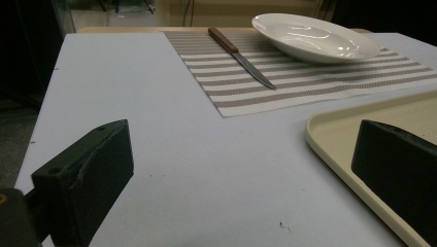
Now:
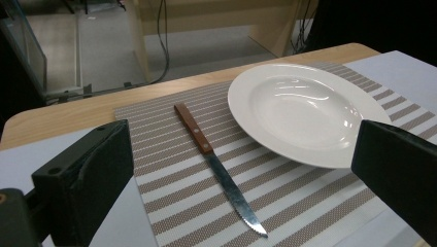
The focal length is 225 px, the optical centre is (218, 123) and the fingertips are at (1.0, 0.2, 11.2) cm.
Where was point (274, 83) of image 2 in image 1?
[288, 25]
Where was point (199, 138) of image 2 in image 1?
[228, 43]
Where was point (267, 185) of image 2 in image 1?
[278, 72]
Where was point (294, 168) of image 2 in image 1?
[299, 68]
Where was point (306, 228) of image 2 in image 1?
[304, 92]
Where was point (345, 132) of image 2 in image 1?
[343, 52]
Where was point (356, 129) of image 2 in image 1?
[351, 51]
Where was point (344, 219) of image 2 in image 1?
[334, 93]
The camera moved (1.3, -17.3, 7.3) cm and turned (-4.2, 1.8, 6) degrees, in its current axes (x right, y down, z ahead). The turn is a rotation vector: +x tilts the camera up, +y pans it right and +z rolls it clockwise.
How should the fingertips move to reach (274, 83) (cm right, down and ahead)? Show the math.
Same point in image 1: (288, 25)
Lens distortion: small
With the camera's turn undone = (288, 25) rotated by (4.2, -1.8, -6) degrees = (271, -1)
Disparity in y = -1 - 83 = -84 px
Pixels from centre = -1 - 123 = -124 px
Depth = (focal length * move down - pixels from centre * move ahead) / disparity = (225 * (-17.3) - (-124) * 7.3) / (-84) = (-3892.5 - (-905.2)) / (-84) = -2987.3 / (-84) = 35.6 cm
Right of the camera = (x - centre x) * depth / focal length = (274 - 218) * 35.6 / 225 = 8.9 cm
Down from the camera = (y - centre y) * depth / focal length = (83 - 123) * 35.6 / 225 = -6.3 cm
Offset = (right, down, depth) - fingertips = (8.9, -6.3, 35.6) - (1.0, 0.2, 11.2) = (7.9, -6.5, 24.4) cm
Is that point where the fingertips would close? no
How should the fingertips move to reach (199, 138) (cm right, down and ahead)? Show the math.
Same point in image 1: (228, 43)
Lens distortion: small
With the camera's turn undone = (228, 43) rotated by (4.2, -1.8, -6) degrees = (212, 24)
Disparity in y = 24 - 138 = -114 px
Pixels from centre = 24 - 123 = -99 px
Depth = (focal length * move down - pixels from centre * move ahead) / disparity = (225 * (-17.3) - (-99) * 7.3) / (-114) = (-3892.5 - (-722.7)) / (-114) = -3169.8 / (-114) = 27.8 cm
Right of the camera = (x - centre x) * depth / focal length = (199 - 218) * 27.8 / 225 = -2.3 cm
Down from the camera = (y - centre y) * depth / focal length = (138 - 123) * 27.8 / 225 = 1.9 cm
Offset = (right, down, depth) - fingertips = (-2.3, 1.9, 27.8) - (1.0, 0.2, 11.2) = (-3.3, 1.7, 16.6) cm
Is that point where the fingertips would close? no
